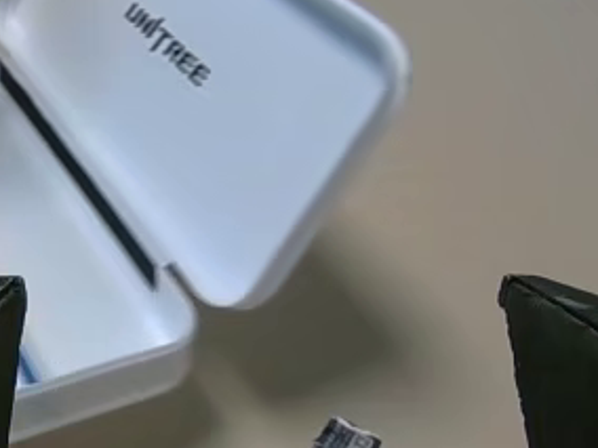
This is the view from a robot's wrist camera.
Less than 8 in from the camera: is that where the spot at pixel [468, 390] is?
nope
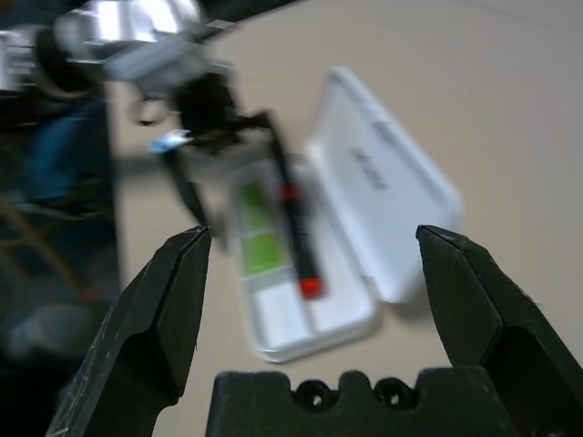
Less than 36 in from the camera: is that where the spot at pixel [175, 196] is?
yep
